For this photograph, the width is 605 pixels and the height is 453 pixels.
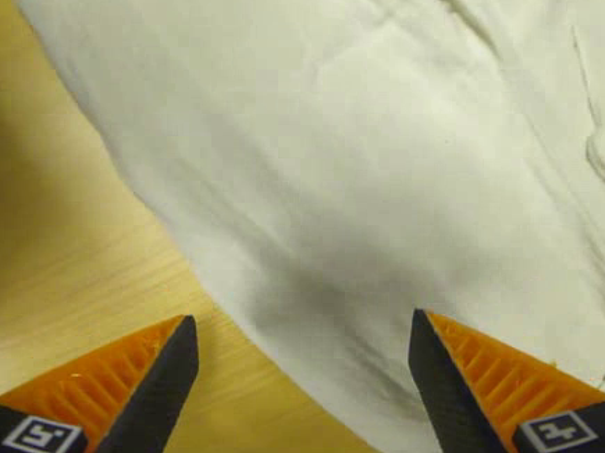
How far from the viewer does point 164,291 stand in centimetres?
19.4

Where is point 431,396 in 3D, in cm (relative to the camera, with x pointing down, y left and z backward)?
(6.4, -4.0, -13.0)

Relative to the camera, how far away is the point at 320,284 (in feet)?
0.656

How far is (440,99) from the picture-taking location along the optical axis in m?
0.216

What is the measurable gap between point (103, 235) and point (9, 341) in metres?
0.084

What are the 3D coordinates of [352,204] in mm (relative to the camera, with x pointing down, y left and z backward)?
(-11, -23, -204)

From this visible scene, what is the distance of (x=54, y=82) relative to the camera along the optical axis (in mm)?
191

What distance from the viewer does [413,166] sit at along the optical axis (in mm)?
210

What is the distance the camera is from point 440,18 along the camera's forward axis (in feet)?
0.731

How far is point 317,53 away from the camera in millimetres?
208

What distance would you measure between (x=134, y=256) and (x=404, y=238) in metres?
0.124

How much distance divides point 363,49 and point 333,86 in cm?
3.2

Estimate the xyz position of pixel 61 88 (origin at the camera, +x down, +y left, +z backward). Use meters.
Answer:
(-0.073, 0.123, -0.191)

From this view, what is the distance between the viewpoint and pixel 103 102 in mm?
193

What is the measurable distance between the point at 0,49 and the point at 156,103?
106 millimetres

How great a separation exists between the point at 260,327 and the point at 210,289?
29 millimetres

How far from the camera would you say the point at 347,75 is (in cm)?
20.9

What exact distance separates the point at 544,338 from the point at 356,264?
0.393ft
